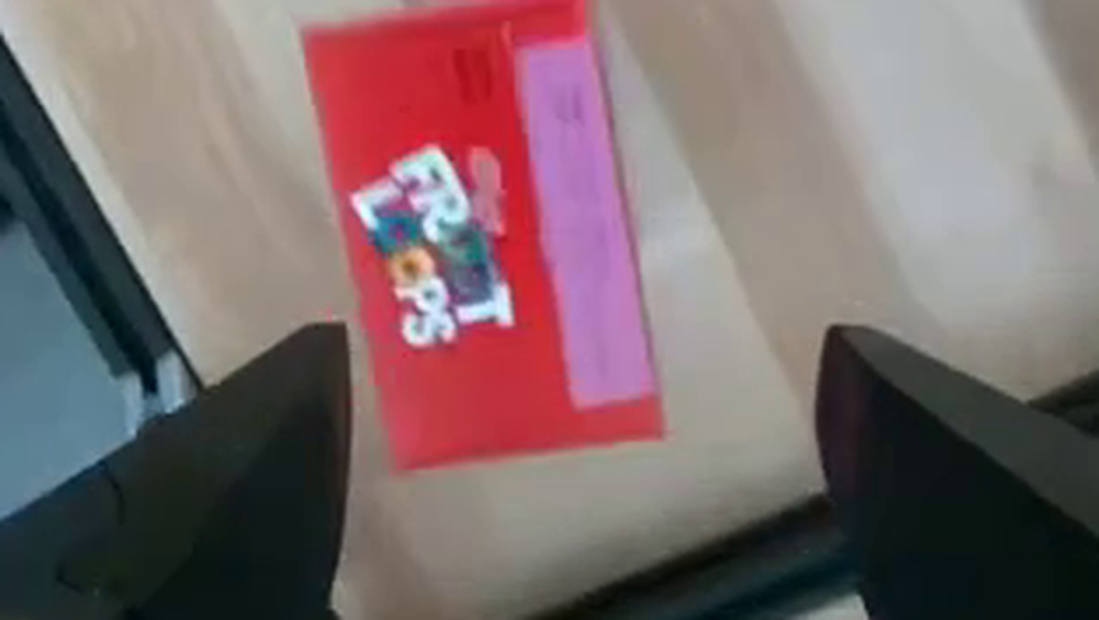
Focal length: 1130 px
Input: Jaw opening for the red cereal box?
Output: Best guess: 42 millimeters.
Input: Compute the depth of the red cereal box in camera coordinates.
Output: That's 166 millimeters.
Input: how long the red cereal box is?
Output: Around 70 millimeters long.
